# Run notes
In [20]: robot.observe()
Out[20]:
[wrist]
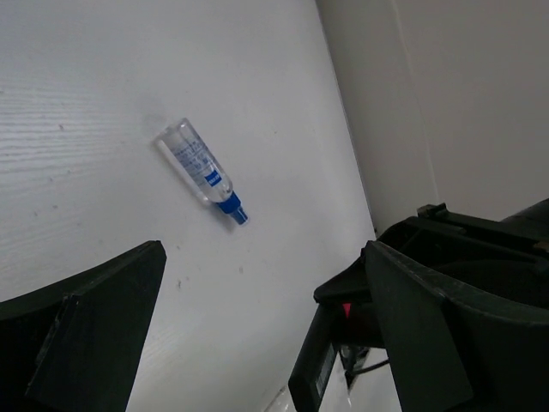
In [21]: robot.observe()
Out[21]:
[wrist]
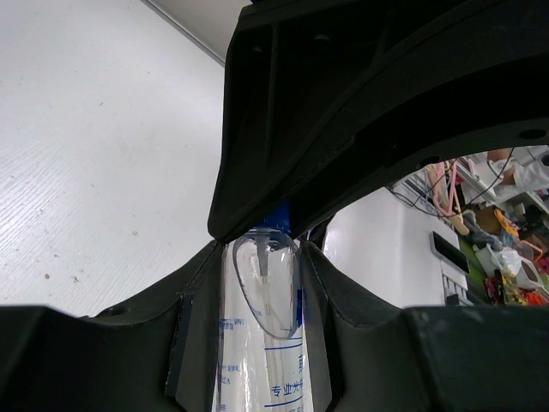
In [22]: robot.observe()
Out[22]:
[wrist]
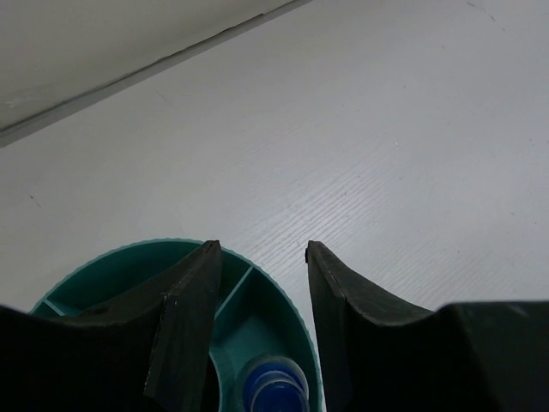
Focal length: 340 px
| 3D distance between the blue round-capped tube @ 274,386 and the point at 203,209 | 19.8 cm |
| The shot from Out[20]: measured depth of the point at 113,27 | 30.3 cm |
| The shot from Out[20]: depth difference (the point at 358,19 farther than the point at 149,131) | 44.4 cm |
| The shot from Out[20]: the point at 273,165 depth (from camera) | 48.2 cm |
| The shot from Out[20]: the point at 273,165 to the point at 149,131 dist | 20.1 cm |
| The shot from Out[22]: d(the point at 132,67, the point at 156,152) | 11.8 cm |
